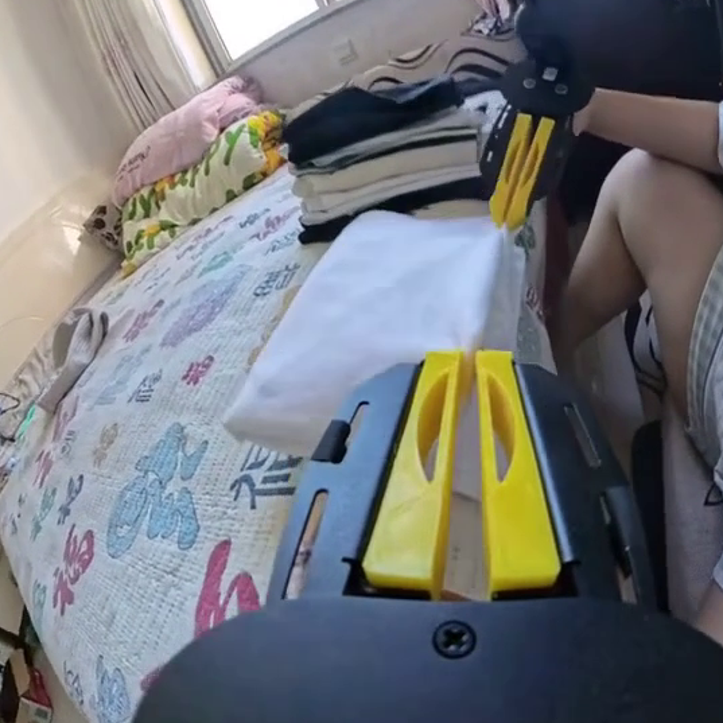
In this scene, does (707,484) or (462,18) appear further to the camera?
(462,18)

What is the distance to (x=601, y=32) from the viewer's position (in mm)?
679

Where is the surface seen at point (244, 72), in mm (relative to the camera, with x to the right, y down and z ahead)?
(-810, -1653, 1832)

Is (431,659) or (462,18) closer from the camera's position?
(431,659)

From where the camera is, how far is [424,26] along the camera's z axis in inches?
53.41

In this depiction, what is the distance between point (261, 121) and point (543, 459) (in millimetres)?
2006

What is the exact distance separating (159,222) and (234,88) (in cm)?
82.6

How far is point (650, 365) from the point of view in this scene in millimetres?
617

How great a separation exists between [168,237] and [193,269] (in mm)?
960

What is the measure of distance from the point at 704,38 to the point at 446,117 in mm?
974

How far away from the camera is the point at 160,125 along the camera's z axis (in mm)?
1733

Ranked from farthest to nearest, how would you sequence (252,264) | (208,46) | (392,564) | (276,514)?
(208,46) → (252,264) → (276,514) → (392,564)

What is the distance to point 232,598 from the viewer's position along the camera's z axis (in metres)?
0.251

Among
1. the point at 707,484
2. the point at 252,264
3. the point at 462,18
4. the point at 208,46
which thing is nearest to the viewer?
the point at 707,484

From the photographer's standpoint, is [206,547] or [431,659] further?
[206,547]

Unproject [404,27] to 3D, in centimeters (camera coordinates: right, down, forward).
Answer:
(9.3, -161.1, 139.9)

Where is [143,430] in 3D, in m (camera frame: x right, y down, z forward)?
(-0.324, 0.100, 0.518)

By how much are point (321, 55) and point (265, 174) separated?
76.7 cm

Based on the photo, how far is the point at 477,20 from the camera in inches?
46.70

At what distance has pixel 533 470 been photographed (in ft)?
0.247

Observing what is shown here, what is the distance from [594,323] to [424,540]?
2.396ft

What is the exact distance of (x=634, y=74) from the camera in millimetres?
716

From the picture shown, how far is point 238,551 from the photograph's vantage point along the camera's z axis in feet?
0.934
